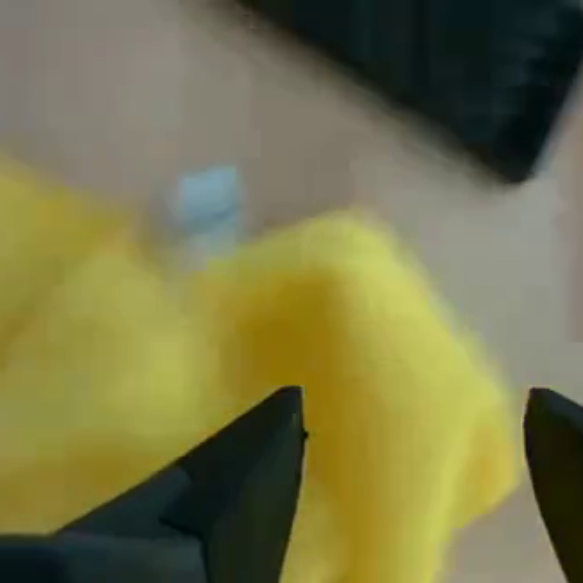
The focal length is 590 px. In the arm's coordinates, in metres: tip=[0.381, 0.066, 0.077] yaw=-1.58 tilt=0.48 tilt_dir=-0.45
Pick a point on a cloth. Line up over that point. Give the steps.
Cloth: at (27, 364)
Going straight down, the gripper lands at: (365, 398)
Offset right in the image ≈ -0.093 m
Offset up in the image ≈ 0.010 m
Image right, in the arm's axes = (cos(yaw), sin(yaw)) = (cos(-1.58), sin(-1.58)) = (-0.009, -1.000)
Image up, in the arm's axes = (-sin(yaw), cos(yaw)) = (1.000, -0.009)
Move = offset right × image right + offset up × image up = -0.093 × (-0.009, -1.000) + 0.010 × (1.000, -0.009) = (0.011, 0.093) m
Target = tip + move = (0.381, 0.066) + (0.011, 0.093) = (0.392, 0.159) m
Distance to move = √(0.011² + 0.093²) = 0.094 m
Lined up before moving (within 0.02 m)? 0.094 ≥ 0.02, so no
